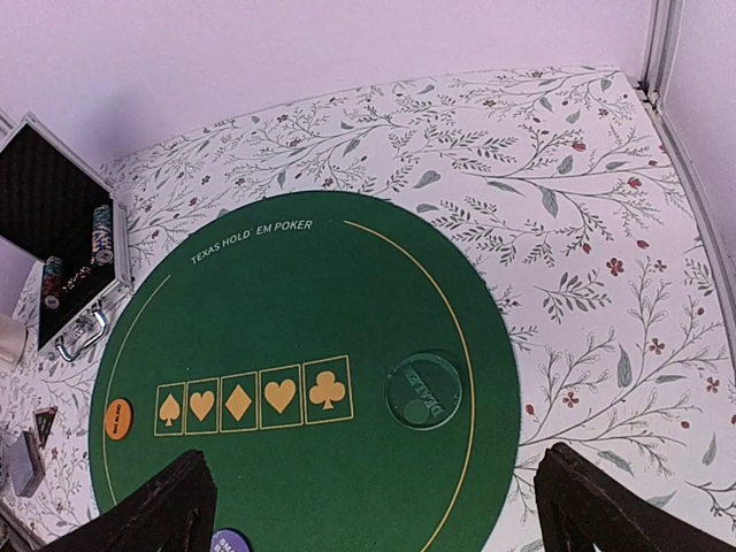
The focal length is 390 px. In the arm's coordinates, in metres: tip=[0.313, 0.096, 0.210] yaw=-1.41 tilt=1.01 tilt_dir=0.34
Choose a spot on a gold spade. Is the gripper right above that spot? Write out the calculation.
Gold spade: at (169, 411)
Where the gripper would land: (452, 479)
Gap right in the picture ~ -0.278 m
Gap up in the picture ~ 0.063 m
Picture right, in the arm's axes = (cos(yaw), sin(yaw)) = (cos(-1.41), sin(-1.41)) = (0.160, -0.987)
Picture up, in the arm's axes = (-sin(yaw), cos(yaw)) = (0.987, 0.160)
Move = gap right * picture right + gap up * picture up = -0.278 * (0.160, -0.987) + 0.063 * (0.987, 0.160) = (0.018, 0.284) m
Target = tip + move = (0.313, 0.096) + (0.018, 0.284) = (0.331, 0.380) m
Length of the move = sqrt(0.018**2 + 0.284**2) = 0.285 m
Lined up (within 0.02 m)? 0.285 >= 0.02, so no
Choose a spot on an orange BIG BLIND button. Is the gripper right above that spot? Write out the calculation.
Orange BIG BLIND button: at (119, 419)
Where the gripper would land: (452, 479)
Gap right in the picture ~ -0.360 m
Gap up in the picture ~ 0.050 m
Picture right, in the arm's axes = (cos(yaw), sin(yaw)) = (cos(-1.41), sin(-1.41)) = (0.160, -0.987)
Picture up, in the arm's axes = (-sin(yaw), cos(yaw)) = (0.987, 0.160)
Move = gap right * picture right + gap up * picture up = -0.360 * (0.160, -0.987) + 0.050 * (0.987, 0.160) = (-0.008, 0.363) m
Target = tip + move = (0.313, 0.096) + (-0.008, 0.363) = (0.305, 0.459) m
Length of the move = sqrt((-0.008)**2 + 0.363**2) = 0.363 m
Lined up (within 0.02 m)? 0.363 >= 0.02, so no
